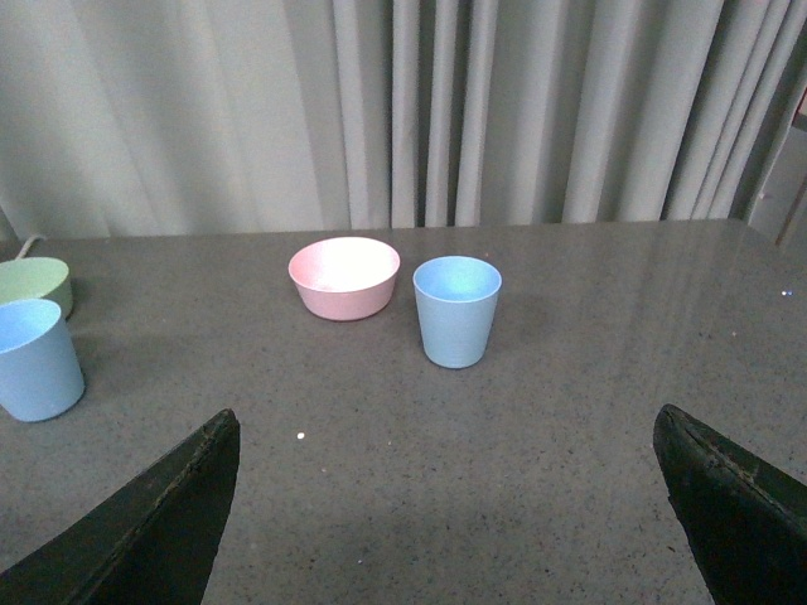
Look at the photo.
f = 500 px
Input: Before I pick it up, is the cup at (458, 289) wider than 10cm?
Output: No
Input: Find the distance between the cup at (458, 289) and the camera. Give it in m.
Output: 0.470m
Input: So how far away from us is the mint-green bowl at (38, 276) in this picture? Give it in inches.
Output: 22.1in
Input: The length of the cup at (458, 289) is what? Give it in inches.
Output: 4.1in
